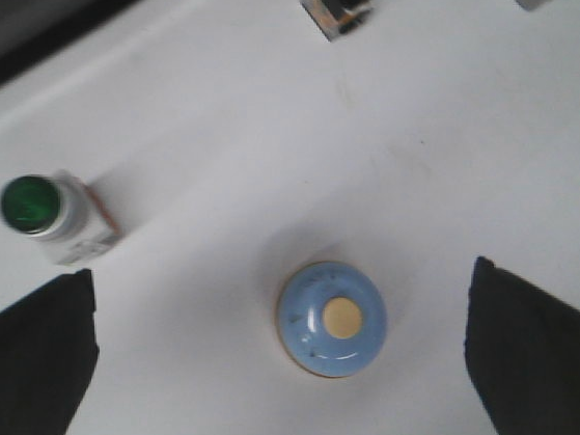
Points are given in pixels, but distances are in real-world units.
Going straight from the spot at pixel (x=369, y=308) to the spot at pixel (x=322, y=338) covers 1.1 in.
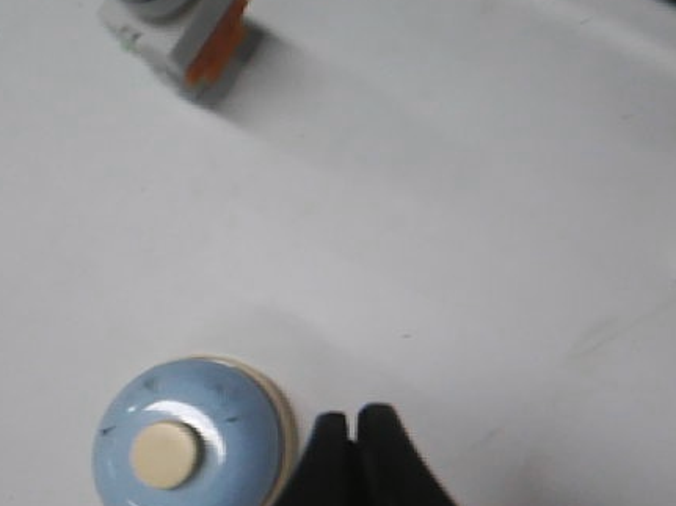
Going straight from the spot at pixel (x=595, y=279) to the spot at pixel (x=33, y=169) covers 8.1 in.
